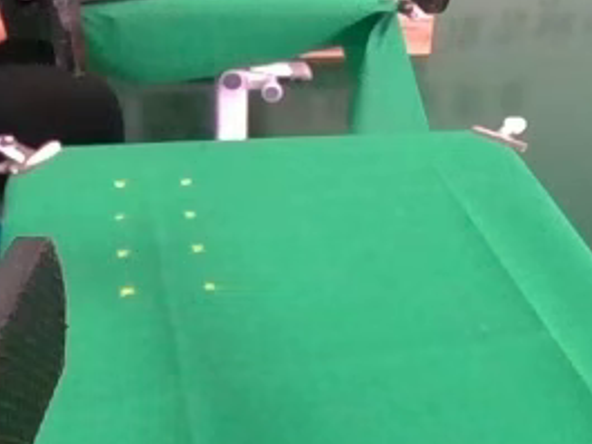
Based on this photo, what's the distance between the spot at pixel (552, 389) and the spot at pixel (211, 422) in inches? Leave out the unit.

10.4

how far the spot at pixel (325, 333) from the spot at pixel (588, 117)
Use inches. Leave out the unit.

60.1

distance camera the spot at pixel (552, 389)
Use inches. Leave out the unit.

29.8

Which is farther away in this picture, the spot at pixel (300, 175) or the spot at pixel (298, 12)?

spot at pixel (298, 12)

